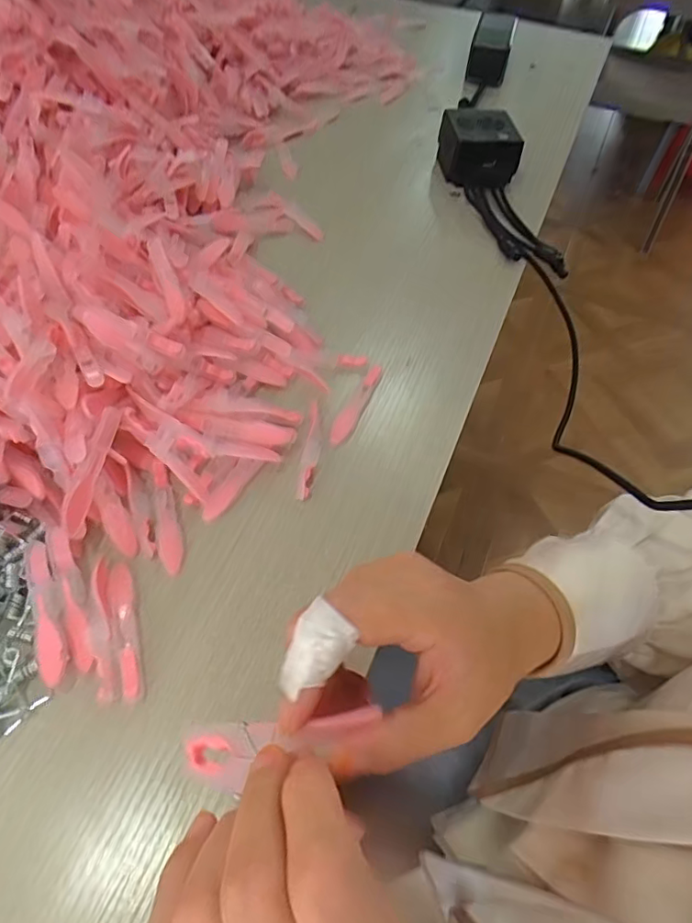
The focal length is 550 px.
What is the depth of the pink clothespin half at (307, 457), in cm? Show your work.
Endpoints: (317, 403), (298, 500)
Real span ≈ 6.8 cm
Span in the image = √((317 − 298)² + (500 − 403)²) = 99 px
Depth = focal length × real span ÷ span in the image = 550 × 6.8 ÷ 99 = 37.8 cm
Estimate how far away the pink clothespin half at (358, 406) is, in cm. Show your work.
Endpoints: (378, 365), (332, 446)
Real span ≈ 6.8 cm
Span in the image = √((378 − 332)² + (446 − 365)²) = 93 px
Depth = focal length × real span ÷ span in the image = 550 × 6.8 ÷ 93 = 40.2 cm
